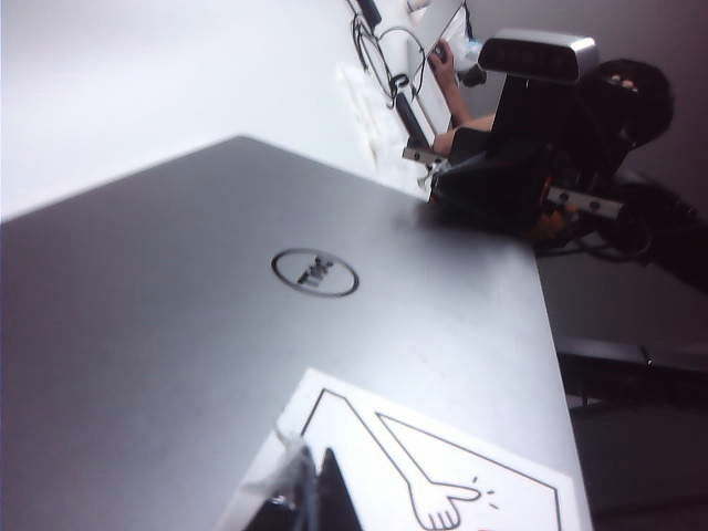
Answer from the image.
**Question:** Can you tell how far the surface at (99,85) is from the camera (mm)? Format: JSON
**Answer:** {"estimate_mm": 287}

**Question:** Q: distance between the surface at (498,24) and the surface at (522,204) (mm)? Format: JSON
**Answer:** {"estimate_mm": 1676}

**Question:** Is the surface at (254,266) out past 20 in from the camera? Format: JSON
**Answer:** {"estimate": false}

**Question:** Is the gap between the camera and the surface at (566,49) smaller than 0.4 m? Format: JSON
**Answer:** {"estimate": true}

